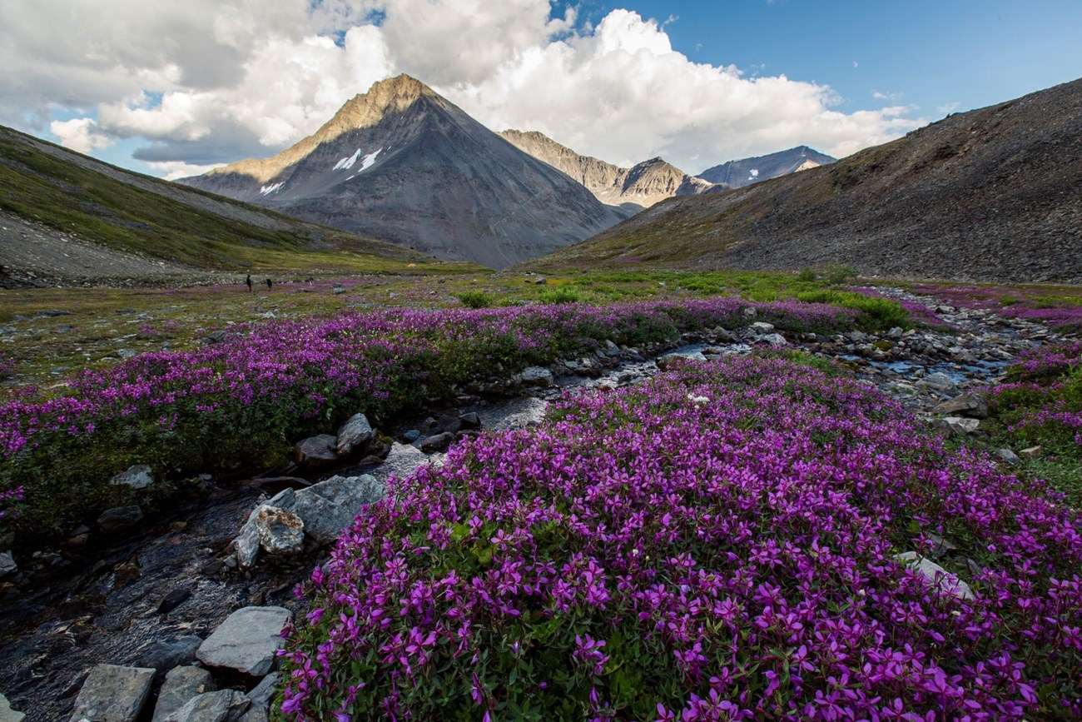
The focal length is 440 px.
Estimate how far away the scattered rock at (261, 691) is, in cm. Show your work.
Endpoints: (271, 672), (257, 706)
True span ≈ 30.3 cm
Span in the image = √((271 − 257)² + (706 − 672)²) = 37 px
Depth = focal length × true span / span in the image = 440 × 30.3 / 37 = 360.3 cm
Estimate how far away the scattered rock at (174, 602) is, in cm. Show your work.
Endpoints: (157, 612), (188, 589)
True span ≈ 46.5 cm
Span in the image = √((188 − 157)² + (612 − 589)²) = 39 px
Depth = focal length × true span / span in the image = 440 × 46.5 / 39 = 524.6 cm
